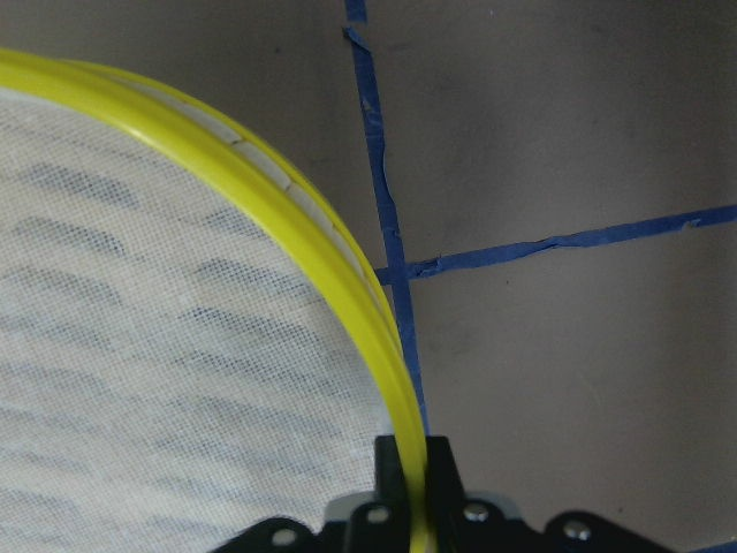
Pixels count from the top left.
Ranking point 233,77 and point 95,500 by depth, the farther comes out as point 233,77.
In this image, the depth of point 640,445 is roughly 0.346 m.
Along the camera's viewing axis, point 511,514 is 0.115 m out.
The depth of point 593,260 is 0.315 m.
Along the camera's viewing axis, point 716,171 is 0.311 m out.
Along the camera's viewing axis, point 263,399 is 0.159 m out.
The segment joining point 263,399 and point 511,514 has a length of 0.078 m.
